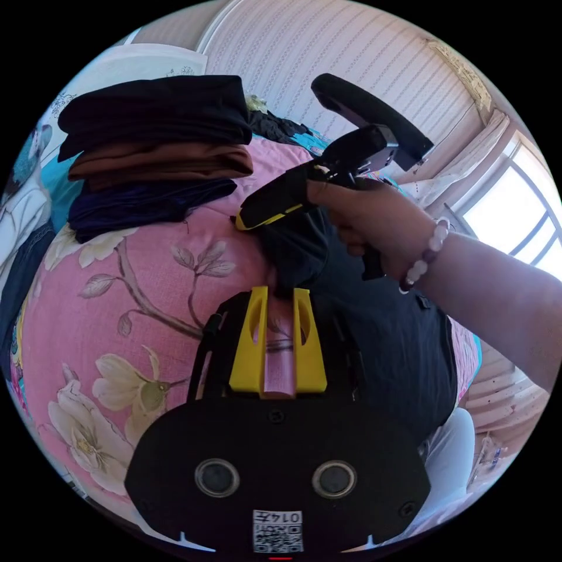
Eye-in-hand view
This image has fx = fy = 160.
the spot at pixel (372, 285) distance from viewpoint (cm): 22.6
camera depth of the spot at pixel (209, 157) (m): 0.156
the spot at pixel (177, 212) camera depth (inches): 5.9
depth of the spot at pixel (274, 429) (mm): 41
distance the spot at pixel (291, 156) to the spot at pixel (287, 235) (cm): 35.0
